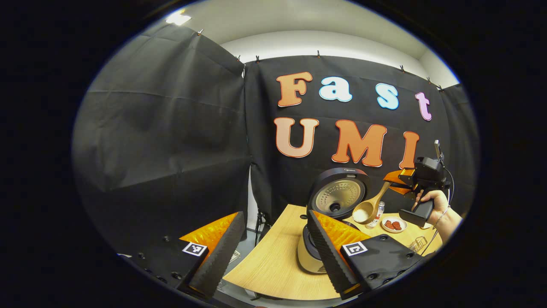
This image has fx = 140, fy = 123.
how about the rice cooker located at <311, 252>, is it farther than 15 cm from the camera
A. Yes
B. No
A
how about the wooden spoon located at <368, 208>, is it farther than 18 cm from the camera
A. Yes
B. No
A
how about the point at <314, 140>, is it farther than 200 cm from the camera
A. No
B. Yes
A
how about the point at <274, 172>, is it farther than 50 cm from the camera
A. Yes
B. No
A
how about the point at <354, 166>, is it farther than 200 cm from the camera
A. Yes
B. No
B
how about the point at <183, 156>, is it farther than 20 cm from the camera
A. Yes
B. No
A
